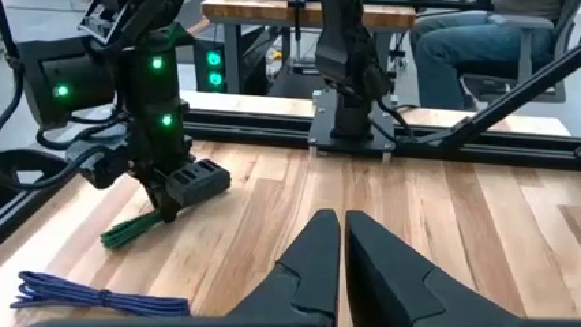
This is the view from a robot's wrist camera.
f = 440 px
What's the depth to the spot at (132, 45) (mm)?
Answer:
Approx. 392 mm
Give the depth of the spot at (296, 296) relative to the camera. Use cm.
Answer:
Approx. 6.5 cm
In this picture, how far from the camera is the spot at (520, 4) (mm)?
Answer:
Approx. 1636 mm
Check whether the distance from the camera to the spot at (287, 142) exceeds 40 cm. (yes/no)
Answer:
Yes
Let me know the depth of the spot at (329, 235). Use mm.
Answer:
Approx. 89 mm
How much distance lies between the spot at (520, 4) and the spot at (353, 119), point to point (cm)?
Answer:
Approx. 139.3 cm
